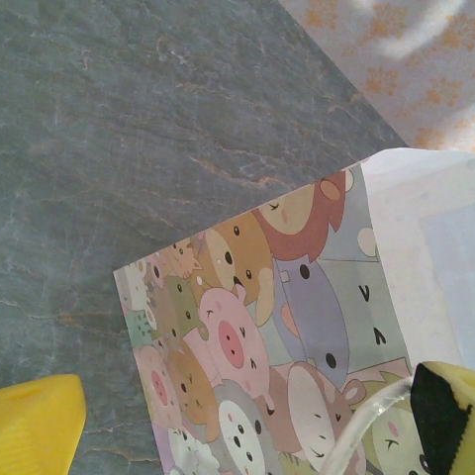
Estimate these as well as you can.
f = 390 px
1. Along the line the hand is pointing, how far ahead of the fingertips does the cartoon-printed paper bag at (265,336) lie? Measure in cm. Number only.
8
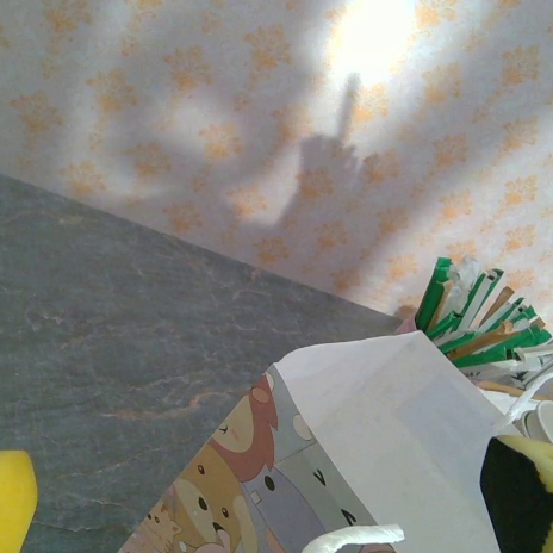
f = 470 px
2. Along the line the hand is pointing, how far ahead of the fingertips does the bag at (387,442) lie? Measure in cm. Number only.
7
